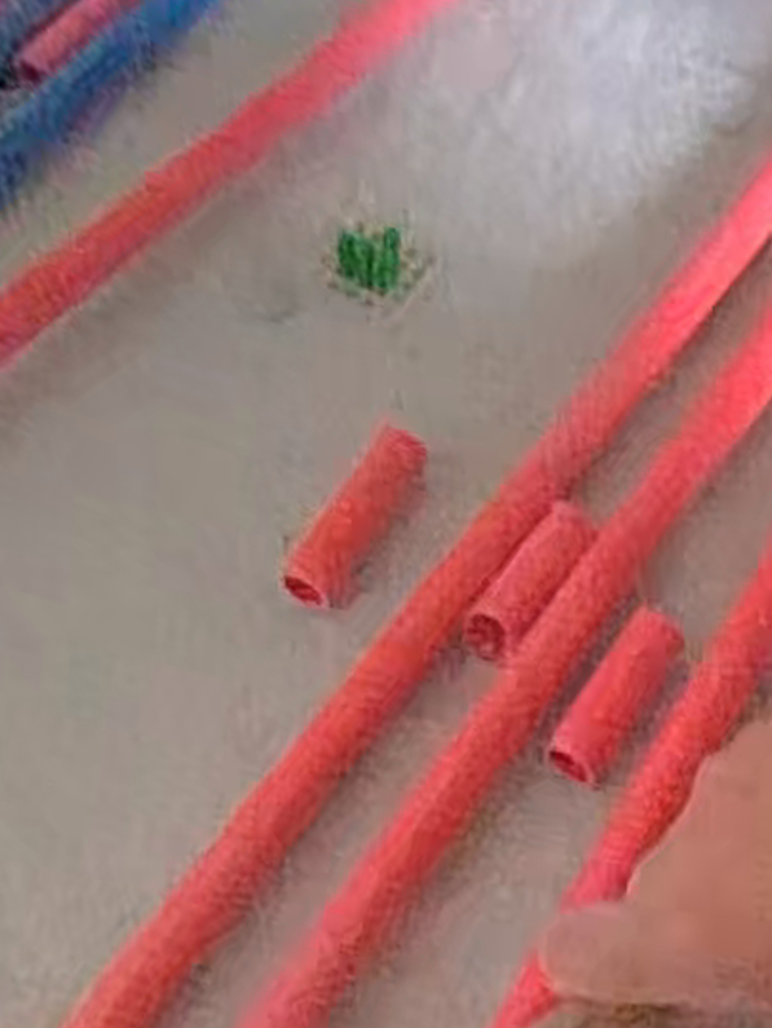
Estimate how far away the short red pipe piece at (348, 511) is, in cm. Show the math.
Edges: (413, 434), (298, 603)
True size ≈ 7.0 cm
Apparent size = √((413 − 298)² + (603 − 434)²) = 204 px
Focal length ≈ 1480 px
Depth = focal length × true size / apparent size = 1480 × 7.0 / 204 = 50.8 cm
